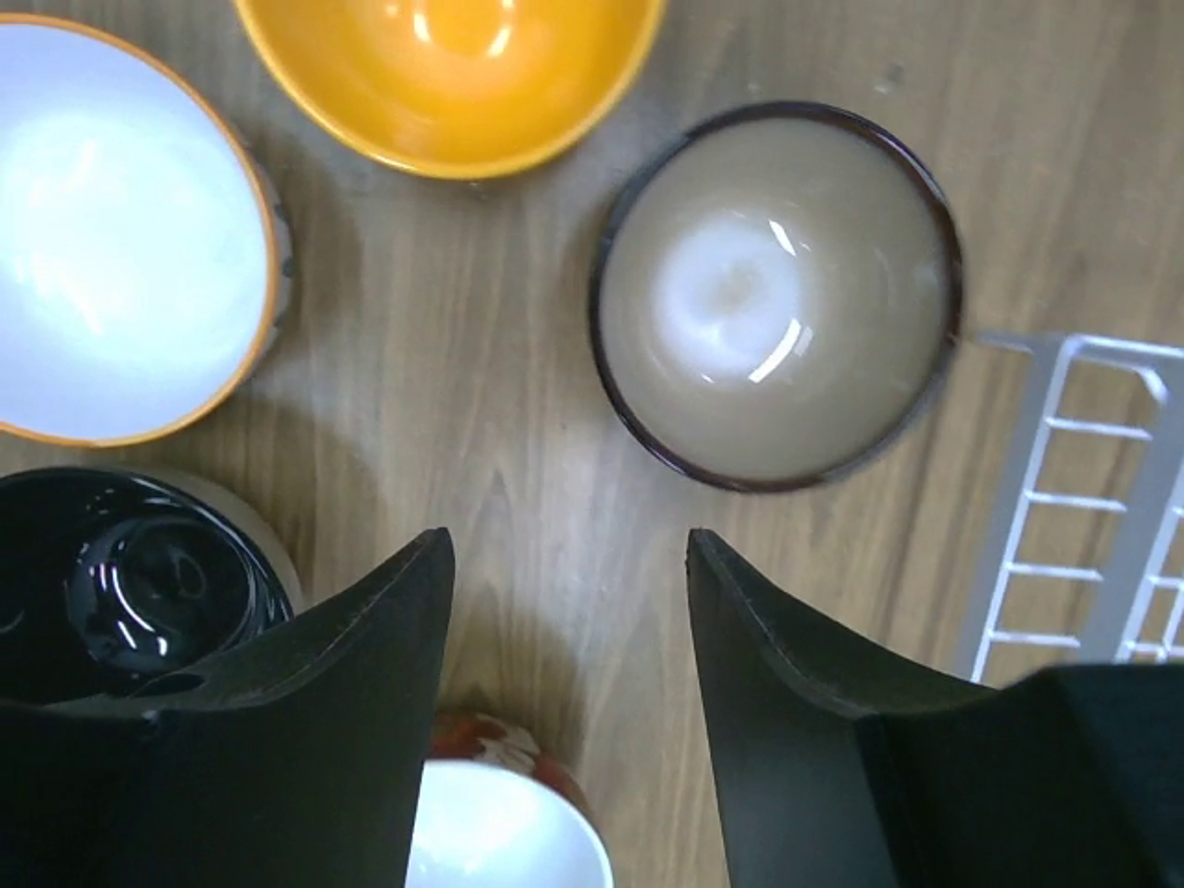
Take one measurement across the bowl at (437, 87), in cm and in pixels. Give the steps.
Real size ≈ 8.8 cm
Edges: (285, 89), (626, 89)
Size in the image = 626 - 285 = 341 px
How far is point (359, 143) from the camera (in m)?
0.189
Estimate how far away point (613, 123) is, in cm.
25.0
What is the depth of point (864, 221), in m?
0.249
